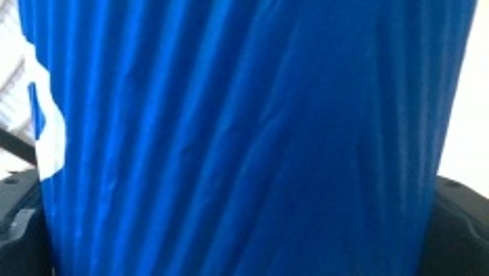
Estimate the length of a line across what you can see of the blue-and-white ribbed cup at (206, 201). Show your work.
Actual size ≈ 6.2 cm
Edges: (47, 201), (429, 201)
Apparent size = 429 - 47 = 382 px
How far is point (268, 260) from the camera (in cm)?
6.3
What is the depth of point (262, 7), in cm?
4.9
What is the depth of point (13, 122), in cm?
16.4
